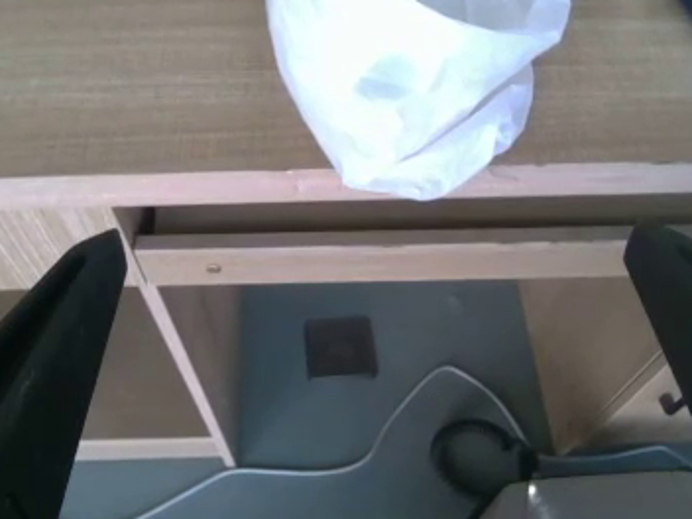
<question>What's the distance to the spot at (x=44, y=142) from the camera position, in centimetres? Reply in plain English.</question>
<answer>Close to 38.7 centimetres.</answer>
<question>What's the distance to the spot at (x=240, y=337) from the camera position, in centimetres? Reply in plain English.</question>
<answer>Close to 106.2 centimetres.</answer>
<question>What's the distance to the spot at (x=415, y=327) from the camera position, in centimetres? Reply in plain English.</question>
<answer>Close to 111.7 centimetres.</answer>
